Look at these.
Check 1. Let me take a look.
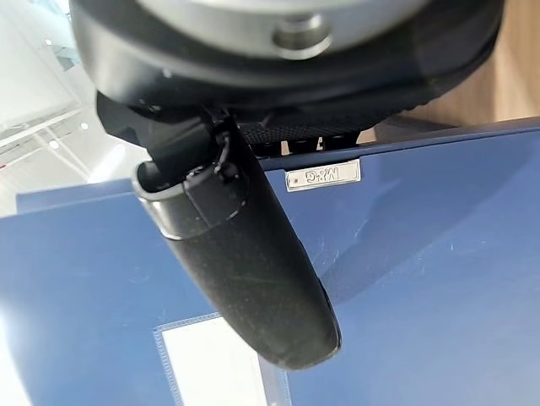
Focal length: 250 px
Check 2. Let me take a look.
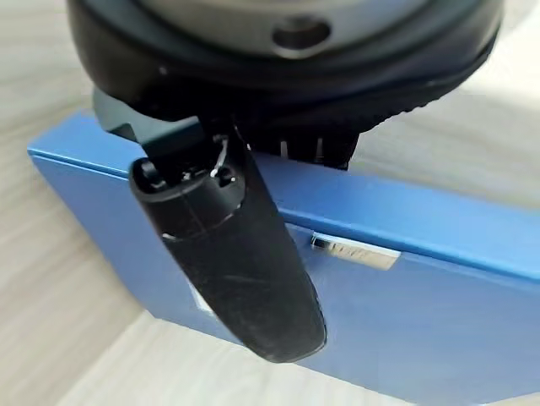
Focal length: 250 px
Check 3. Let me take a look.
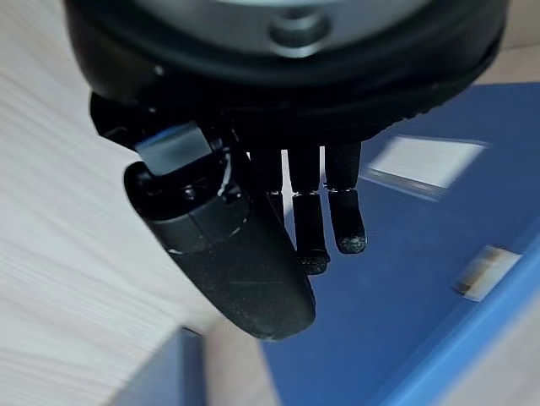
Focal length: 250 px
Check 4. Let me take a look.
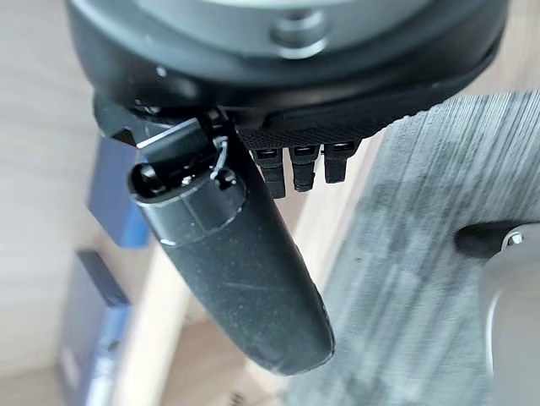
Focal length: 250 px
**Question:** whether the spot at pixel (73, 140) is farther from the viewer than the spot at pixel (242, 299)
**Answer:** Yes

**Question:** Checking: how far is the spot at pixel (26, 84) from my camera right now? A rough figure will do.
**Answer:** Approx. 0.39 meters

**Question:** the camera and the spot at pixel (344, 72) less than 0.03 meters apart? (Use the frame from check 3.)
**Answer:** No

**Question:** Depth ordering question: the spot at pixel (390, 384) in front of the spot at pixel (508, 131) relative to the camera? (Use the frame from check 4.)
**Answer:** No

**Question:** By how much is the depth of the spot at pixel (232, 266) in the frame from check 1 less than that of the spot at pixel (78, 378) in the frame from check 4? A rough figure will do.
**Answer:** 0.36 meters

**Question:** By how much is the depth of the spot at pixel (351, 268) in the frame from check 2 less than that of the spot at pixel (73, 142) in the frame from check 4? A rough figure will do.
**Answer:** 0.36 meters

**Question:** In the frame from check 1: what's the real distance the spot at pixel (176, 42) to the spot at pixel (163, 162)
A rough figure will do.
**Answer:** Approx. 0.02 meters

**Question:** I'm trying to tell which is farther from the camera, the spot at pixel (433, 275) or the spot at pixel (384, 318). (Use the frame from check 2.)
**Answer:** The spot at pixel (384, 318)

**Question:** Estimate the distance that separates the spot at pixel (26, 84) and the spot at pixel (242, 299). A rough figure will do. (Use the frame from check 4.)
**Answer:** Approx. 0.54 meters

